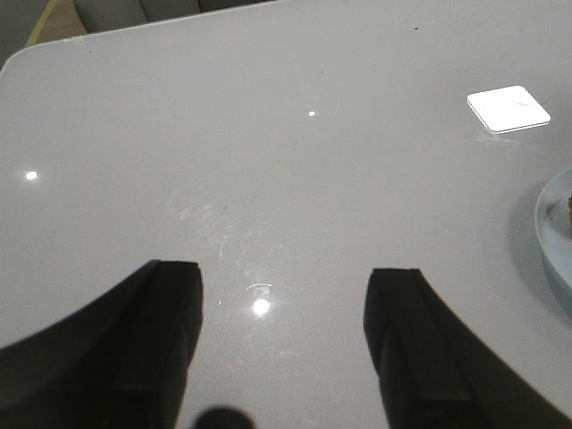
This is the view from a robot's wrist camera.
Of the spot at pixel (x=220, y=241) and the spot at pixel (x=56, y=79), the one with the larger depth is the spot at pixel (x=56, y=79).
From the spot at pixel (x=252, y=146) to the spot at pixel (x=292, y=64) it is 17 centimeters.
The spot at pixel (x=252, y=146) has a depth from the camera of 49 centimeters.
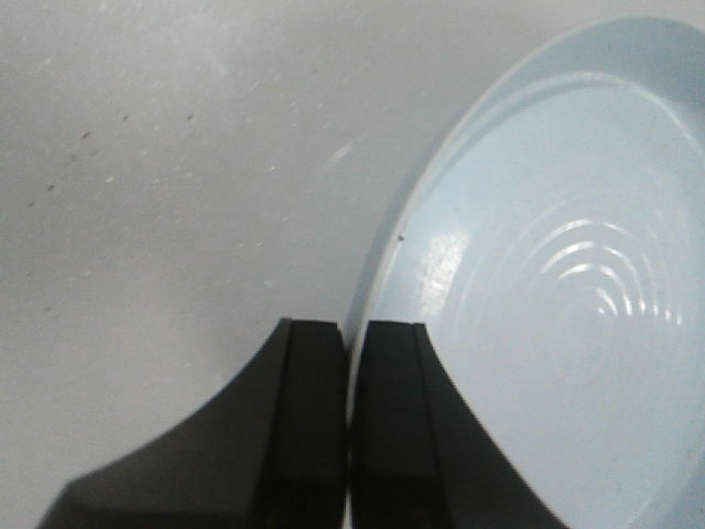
Of the spot at pixel (x=221, y=72) and the spot at pixel (x=445, y=397), the one with the larger depth is the spot at pixel (x=221, y=72).
From the spot at pixel (x=445, y=397) to the spot at pixel (x=619, y=74) it is 12 centimeters.
The spot at pixel (x=82, y=90) has a depth from the camera of 16 centimeters.
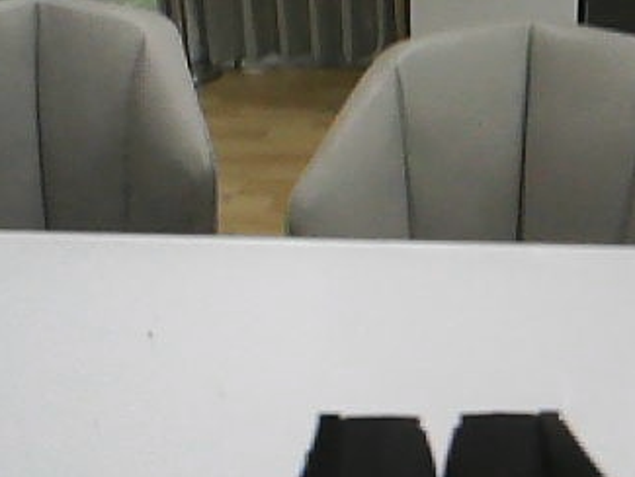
Of the spot at pixel (x=296, y=452) and the spot at pixel (x=592, y=235), the one with the larger depth is the spot at pixel (x=592, y=235).
From the spot at pixel (x=96, y=57) to the spot at pixel (x=296, y=452) it is 71 centimeters.
The spot at pixel (x=129, y=395) has a depth from the camera of 72 centimeters.
